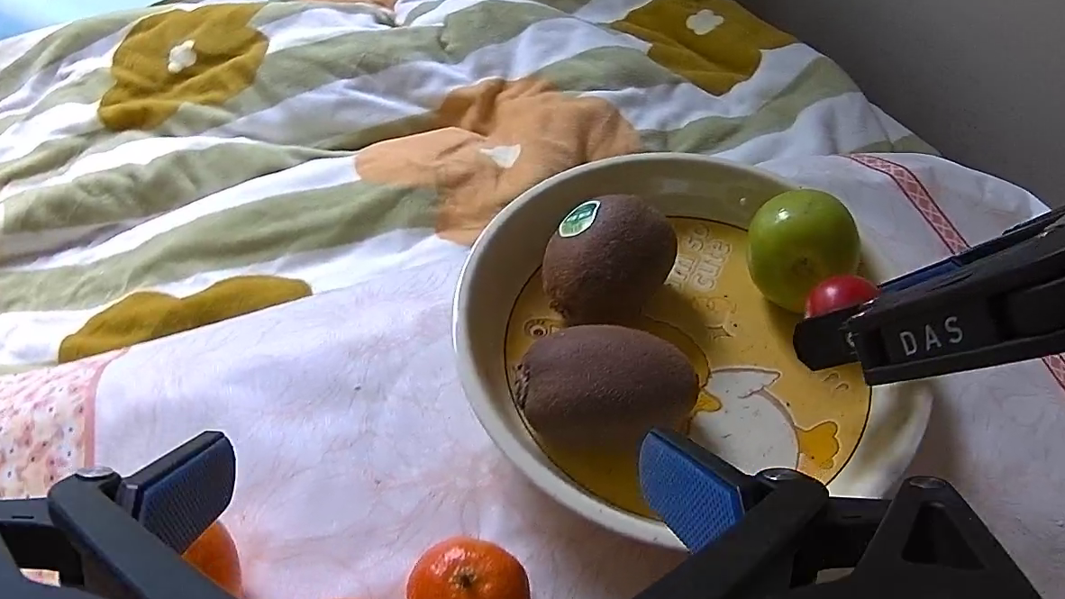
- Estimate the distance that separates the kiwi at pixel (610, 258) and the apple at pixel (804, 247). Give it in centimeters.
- Approx. 8.4 cm.
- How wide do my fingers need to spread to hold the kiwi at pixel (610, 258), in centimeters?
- Approx. 4.9 cm.
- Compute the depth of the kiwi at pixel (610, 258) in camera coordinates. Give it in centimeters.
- Approx. 26.2 cm.
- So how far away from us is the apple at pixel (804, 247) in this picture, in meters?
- Approx. 0.249 m.
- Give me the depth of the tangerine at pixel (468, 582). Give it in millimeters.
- Approx. 193 mm.
